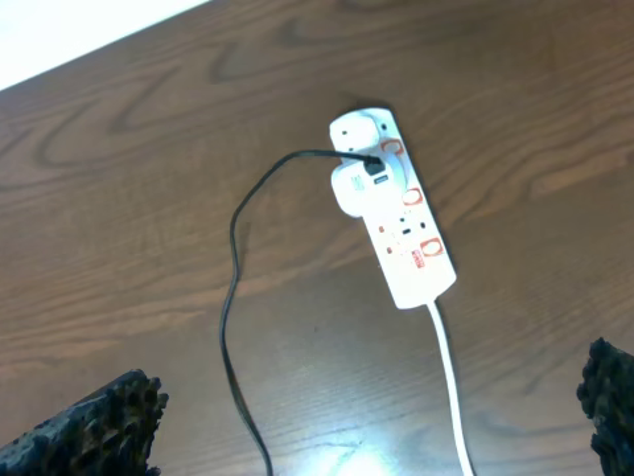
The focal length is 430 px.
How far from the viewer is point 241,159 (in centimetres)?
49.2

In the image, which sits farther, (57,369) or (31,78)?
(31,78)

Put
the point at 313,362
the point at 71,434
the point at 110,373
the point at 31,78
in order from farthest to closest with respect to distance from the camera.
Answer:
the point at 31,78, the point at 110,373, the point at 313,362, the point at 71,434

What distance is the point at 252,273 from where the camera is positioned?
1.560 ft

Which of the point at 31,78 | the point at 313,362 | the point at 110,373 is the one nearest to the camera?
the point at 313,362

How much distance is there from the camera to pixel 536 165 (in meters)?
0.423

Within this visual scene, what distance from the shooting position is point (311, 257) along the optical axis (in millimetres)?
464

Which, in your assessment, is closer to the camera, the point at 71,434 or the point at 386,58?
the point at 71,434

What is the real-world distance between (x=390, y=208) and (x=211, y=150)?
0.721 feet

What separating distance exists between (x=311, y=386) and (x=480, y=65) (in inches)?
15.16

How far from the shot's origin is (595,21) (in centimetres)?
42.2

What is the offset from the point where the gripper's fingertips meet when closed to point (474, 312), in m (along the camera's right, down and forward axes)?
(0.152, 0.041, 0.326)

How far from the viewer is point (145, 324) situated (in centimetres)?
49.6

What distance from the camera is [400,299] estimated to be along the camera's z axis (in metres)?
0.415

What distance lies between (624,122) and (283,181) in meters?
0.360

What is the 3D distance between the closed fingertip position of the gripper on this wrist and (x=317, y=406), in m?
0.378

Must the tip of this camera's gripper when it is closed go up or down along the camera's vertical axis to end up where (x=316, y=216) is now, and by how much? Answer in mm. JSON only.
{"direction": "up", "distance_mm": 58}

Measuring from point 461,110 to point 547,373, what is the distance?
28.1cm

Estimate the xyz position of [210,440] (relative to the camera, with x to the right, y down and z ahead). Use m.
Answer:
(-0.112, 0.216, 0.467)

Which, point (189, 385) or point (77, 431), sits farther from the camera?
point (189, 385)

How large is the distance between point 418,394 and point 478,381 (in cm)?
6.2

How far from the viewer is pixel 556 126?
42.3 cm

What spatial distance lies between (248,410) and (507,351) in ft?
0.900

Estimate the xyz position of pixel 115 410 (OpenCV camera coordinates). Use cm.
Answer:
(-3.7, 3.2, 8.3)

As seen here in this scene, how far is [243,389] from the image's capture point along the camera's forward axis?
46.5cm

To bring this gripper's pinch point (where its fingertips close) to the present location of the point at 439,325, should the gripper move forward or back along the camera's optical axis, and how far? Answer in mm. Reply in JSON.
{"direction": "forward", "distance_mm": 327}

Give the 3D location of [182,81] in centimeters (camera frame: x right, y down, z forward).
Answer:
(-15.7, -18.5, 51.9)
